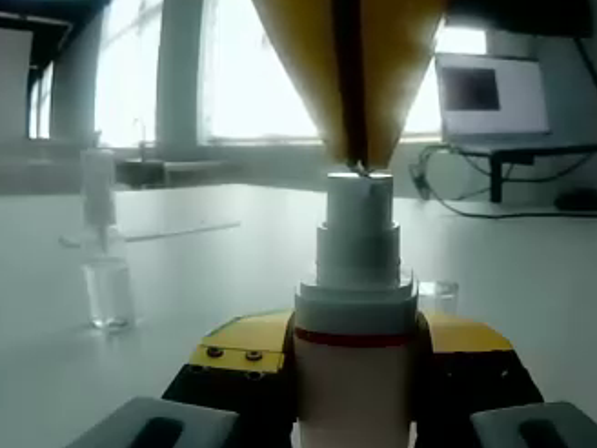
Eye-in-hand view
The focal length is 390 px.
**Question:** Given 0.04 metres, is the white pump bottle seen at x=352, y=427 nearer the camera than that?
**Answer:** no

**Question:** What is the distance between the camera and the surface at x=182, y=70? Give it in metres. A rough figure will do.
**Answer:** 2.4 metres

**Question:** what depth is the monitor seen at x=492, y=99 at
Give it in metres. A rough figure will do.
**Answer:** 0.9 metres

